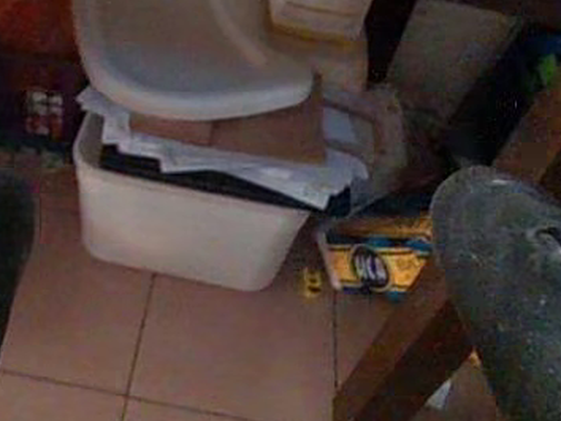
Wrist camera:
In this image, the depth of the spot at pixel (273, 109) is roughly 81.8 cm.
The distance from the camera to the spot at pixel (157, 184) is 76.4 cm.
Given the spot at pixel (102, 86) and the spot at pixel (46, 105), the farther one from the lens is the spot at pixel (46, 105).
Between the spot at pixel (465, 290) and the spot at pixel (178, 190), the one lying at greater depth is the spot at pixel (178, 190).
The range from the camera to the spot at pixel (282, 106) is 82.7 cm.
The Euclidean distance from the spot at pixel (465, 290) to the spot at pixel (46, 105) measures 95.9 cm.
